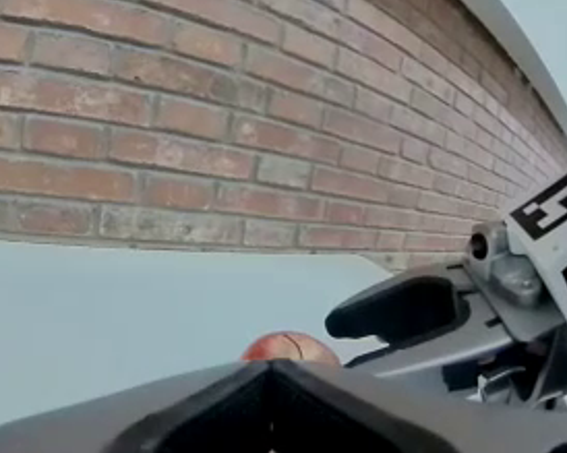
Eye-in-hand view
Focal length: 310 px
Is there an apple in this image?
yes

